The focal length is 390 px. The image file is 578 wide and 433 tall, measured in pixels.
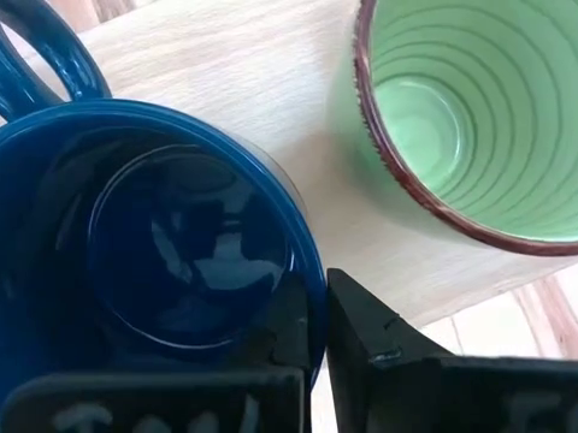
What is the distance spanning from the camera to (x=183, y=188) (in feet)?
0.494

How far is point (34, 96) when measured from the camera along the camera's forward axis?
0.099m

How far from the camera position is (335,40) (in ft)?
0.654

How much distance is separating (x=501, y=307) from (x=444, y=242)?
196 millimetres

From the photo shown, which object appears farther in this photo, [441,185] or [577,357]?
[577,357]

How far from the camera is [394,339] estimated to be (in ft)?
0.222

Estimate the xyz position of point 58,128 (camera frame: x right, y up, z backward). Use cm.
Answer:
(-5.8, 2.2, -9.4)

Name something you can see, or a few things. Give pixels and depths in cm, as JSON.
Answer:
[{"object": "light green mug", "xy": [496, 120], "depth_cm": 18.2}]

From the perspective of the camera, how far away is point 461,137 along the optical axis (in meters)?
0.197

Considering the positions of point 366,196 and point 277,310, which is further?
point 366,196

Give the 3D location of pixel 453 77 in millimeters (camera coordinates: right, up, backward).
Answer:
(78, 67, -191)

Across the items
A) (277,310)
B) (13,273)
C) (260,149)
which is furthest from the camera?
(260,149)

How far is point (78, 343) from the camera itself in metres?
0.136

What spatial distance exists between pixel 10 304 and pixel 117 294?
0.128 feet

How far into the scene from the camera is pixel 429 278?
19.7cm

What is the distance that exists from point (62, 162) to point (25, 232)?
0.027 meters

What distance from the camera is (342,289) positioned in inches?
3.60
